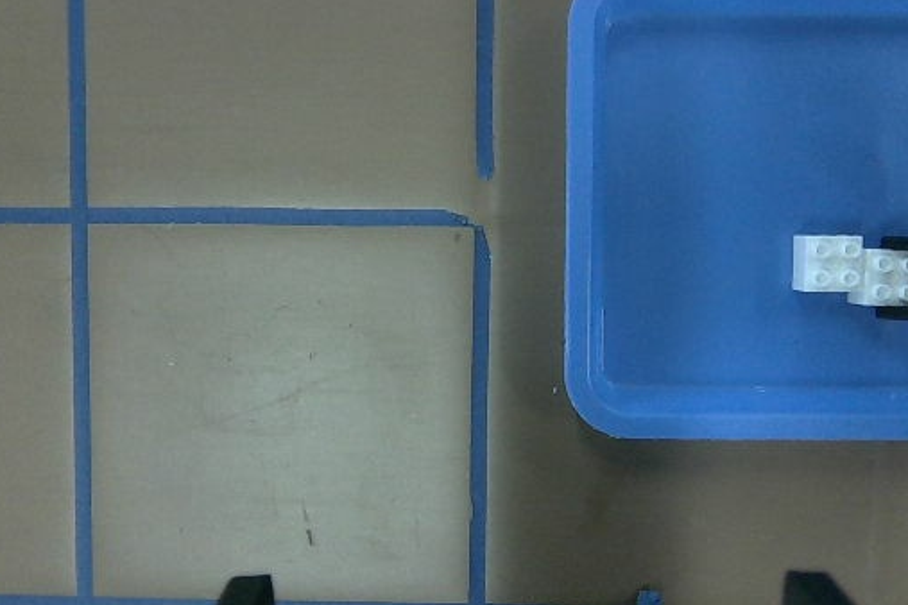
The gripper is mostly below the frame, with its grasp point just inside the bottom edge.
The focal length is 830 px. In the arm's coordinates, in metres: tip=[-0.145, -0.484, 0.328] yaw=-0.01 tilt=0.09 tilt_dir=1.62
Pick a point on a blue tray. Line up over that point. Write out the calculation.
Blue tray: pixel (760, 101)
Going straight down, the gripper lands at: (497, 365)
Error right in the picture ~ 0.156 m
Error up in the picture ~ 0.154 m
Picture right, in the arm's axes = (cos(yaw), sin(yaw)) = (cos(-0.01), sin(-0.01)) = (1.000, -0.010)
Picture up, in the arm's axes = (-sin(yaw), cos(yaw)) = (0.010, 1.000)
Move = error right * picture right + error up * picture up = 0.156 * (1.000, -0.010) + 0.154 * (0.010, 1.000) = (0.158, 0.152) m
Goal = tip + move = (-0.145, -0.484) + (0.158, 0.152) = (0.013, -0.332) m
Distance to move = sqrt(0.158**2 + 0.152**2) = 0.219 m
Lined up before the move (within 0.02 m)? 0.219 >= 0.02, so no
